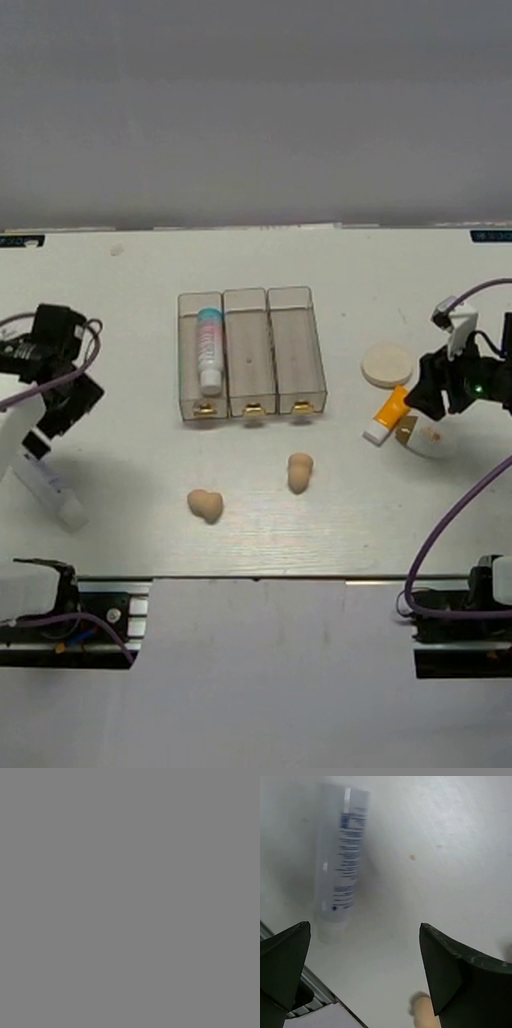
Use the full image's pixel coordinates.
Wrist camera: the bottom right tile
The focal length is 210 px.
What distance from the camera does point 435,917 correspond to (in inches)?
10.24

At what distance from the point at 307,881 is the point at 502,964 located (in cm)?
21.4

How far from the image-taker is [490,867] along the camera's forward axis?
0.769 feet

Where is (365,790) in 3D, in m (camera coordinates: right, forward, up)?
(-0.020, 0.200, 0.109)

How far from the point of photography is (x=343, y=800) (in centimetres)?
20.3

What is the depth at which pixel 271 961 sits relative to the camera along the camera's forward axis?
91mm

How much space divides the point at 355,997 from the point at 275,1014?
0.243 m

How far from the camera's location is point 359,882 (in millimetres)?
240

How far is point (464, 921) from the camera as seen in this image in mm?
263

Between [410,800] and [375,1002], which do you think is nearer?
[410,800]

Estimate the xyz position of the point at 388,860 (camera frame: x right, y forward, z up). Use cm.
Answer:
(0.2, 23.0, 4.6)

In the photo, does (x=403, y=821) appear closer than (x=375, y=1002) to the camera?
Yes

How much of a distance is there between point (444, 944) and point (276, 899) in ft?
0.725

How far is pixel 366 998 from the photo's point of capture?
1.049ft

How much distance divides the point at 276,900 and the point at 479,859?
0.243 metres

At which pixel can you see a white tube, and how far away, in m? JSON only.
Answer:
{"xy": [341, 860], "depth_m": 0.216}

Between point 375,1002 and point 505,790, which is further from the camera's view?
point 375,1002

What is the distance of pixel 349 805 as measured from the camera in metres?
0.205
